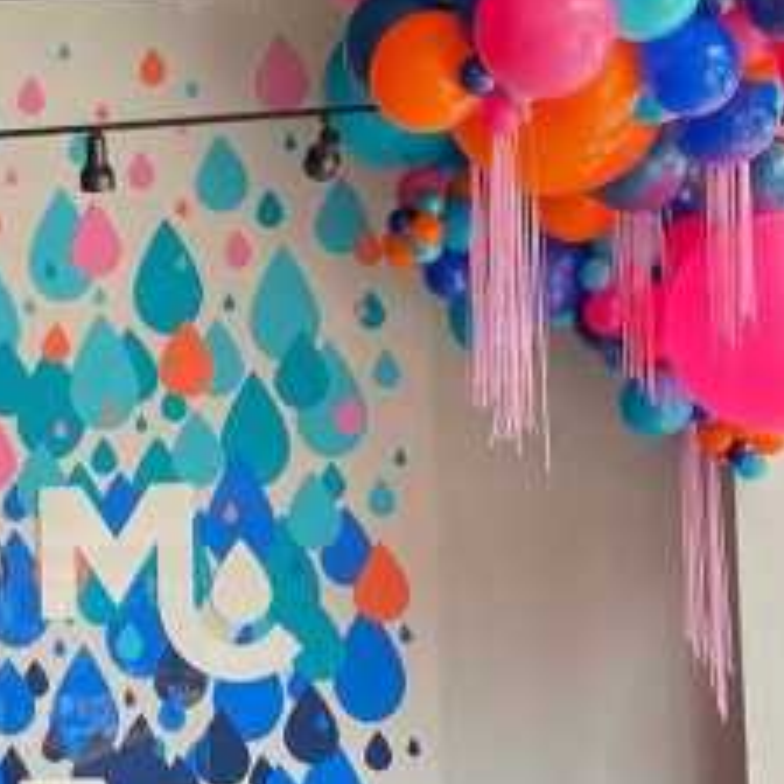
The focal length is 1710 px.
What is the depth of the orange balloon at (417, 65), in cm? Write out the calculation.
Endpoints: (424, 9), (424, 135)
Real size ≈ 29.0 cm
Size in the image = 135 - 9 = 126 px
Depth = focal length · real size / size in the image = 1710 · 29.0 / 126 = 393.6 cm
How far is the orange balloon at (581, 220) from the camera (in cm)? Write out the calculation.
Endpoints: (538, 218), (614, 218)
Real size ≈ 21.0 cm
Size in the image = 614 - 538 = 76 px
Depth = focal length · real size / size in the image = 1710 · 21.0 / 76 = 472.5 cm
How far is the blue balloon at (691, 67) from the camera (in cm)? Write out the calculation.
Endpoints: (696, 14), (696, 120)
Real size ≈ 23.2 cm
Size in the image = 120 - 14 = 106 px
Depth = focal length · real size / size in the image = 1710 · 23.2 / 106 = 374.3 cm
